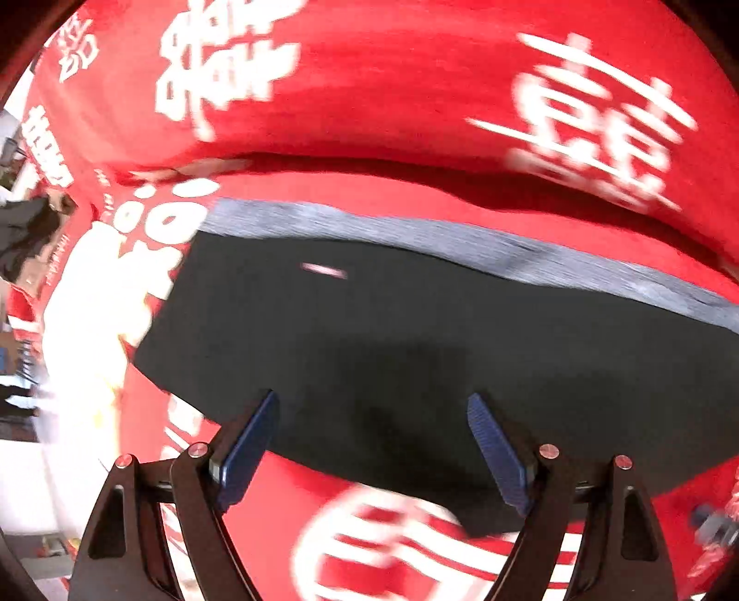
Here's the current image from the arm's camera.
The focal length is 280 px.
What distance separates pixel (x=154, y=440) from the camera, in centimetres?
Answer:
18.2
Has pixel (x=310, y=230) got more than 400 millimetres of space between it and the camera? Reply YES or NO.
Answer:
NO
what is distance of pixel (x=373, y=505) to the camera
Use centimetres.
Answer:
14.6
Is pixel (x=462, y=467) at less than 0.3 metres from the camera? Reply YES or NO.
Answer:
YES
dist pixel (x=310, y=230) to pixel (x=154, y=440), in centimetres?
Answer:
23.4
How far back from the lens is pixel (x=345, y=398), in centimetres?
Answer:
17.2
